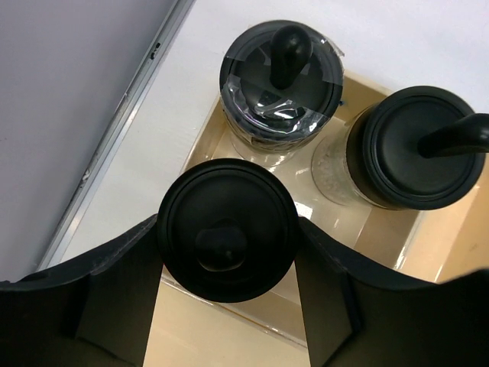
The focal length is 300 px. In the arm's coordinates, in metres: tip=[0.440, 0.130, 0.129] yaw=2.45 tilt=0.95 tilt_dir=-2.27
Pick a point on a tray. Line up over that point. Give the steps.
Tray: at (383, 235)
Spot straight below the gripper: (230, 222)
Error right in the picture ≈ 0.110 m
Error up in the picture ≈ -0.012 m
Picture right, in the arm's axes = (cos(yaw), sin(yaw)) = (cos(2.45), sin(2.45)) = (-0.770, 0.638)
Picture up, in the arm's axes = (-sin(yaw), cos(yaw)) = (-0.638, -0.770)
Move = error right * picture right + error up * picture up = 0.110 * (-0.770, 0.638) + (-0.012) * (-0.638, -0.770) = (-0.077, 0.079) m
Goal = tip + move = (0.440, 0.130) + (-0.077, 0.079) = (0.363, 0.209) m
Length of the move = sqrt((-0.077)^2 + 0.079^2) = 0.110 m
Lined up already (within 0.02 m)? 0.110 >= 0.02, so no
